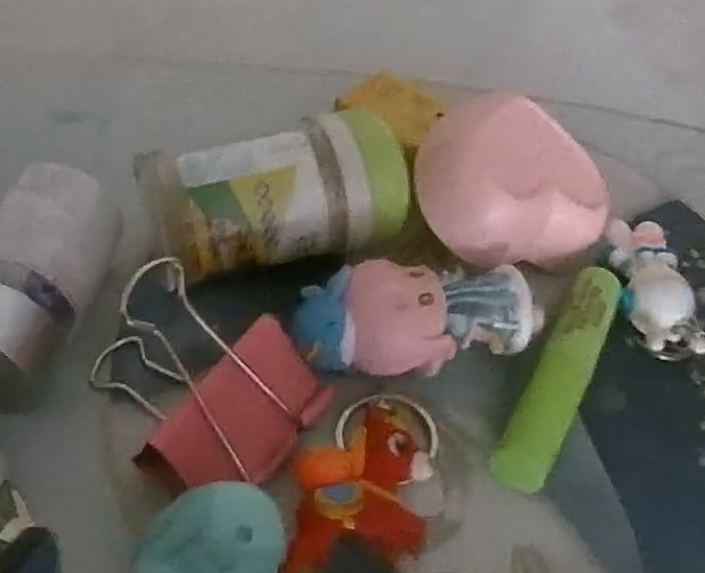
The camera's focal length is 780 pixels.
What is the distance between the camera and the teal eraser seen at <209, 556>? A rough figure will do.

15 cm

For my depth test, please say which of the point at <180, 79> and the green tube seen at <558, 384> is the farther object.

the point at <180, 79>

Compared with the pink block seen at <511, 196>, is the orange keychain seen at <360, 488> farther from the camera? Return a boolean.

false

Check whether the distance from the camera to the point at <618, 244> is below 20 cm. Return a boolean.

false

